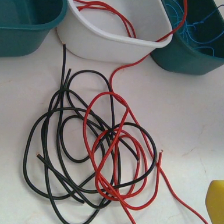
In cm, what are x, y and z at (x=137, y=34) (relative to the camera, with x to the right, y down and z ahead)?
(4.0, -12.8, 37.7)

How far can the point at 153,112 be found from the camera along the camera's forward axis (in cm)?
33.8

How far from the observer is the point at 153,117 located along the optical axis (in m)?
0.33

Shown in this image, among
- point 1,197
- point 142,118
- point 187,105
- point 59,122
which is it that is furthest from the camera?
point 187,105

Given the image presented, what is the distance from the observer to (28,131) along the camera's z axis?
0.23 meters

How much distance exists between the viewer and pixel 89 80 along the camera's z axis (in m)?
0.30

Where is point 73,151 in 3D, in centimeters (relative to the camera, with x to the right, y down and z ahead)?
(-4.1, 4.2, 24.4)

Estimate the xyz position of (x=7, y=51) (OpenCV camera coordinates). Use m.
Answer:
(-0.108, -0.063, 0.224)

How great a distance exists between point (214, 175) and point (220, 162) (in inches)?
1.12

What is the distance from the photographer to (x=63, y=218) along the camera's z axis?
21.1 cm

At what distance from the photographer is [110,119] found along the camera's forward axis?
0.29m

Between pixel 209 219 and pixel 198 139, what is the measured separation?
11.2cm

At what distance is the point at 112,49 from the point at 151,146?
0.14 meters

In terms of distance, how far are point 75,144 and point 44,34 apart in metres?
0.12

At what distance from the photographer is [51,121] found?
244 millimetres

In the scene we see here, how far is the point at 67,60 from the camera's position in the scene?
289 mm

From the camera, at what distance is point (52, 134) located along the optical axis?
0.24 m

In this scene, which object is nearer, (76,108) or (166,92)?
(76,108)

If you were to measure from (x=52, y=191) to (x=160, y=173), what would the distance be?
5.65 inches

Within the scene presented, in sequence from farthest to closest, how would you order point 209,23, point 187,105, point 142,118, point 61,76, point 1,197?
point 209,23, point 187,105, point 142,118, point 61,76, point 1,197

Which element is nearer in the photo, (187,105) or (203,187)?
(203,187)

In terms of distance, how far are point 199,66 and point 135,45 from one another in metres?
0.15

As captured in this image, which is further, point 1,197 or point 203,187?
point 203,187
